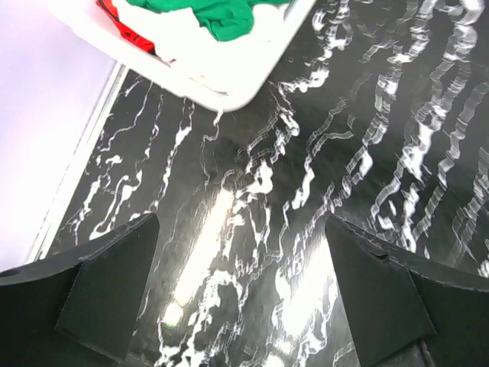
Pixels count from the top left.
Splitting the image down the middle and listing items per half, on which half's list, left or right, does the cloth seen at x=141, y=41 not appear?
Answer:
right
Would it be wrong to say the part of the cloth seen at x=141, y=41 is in the right half of the picture?
Answer:
yes
